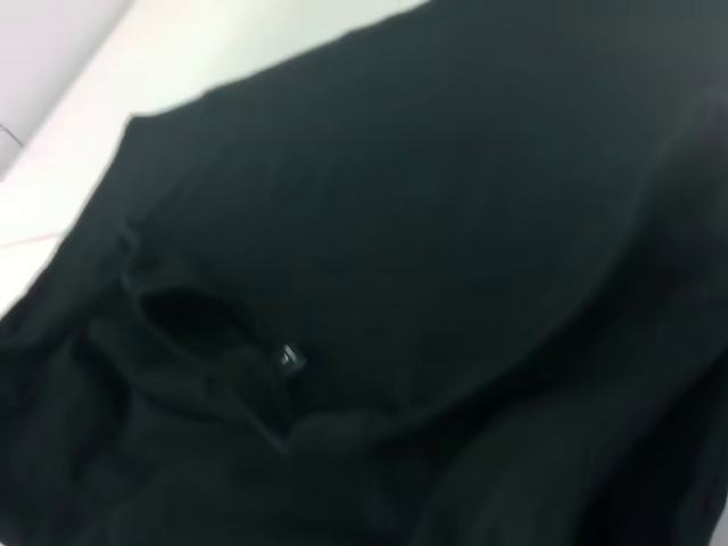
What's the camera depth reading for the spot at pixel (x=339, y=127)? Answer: Approx. 48.3 cm.
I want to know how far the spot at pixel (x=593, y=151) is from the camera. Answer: Approx. 34.0 cm.
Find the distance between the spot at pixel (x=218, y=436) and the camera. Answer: Approx. 35.5 cm.
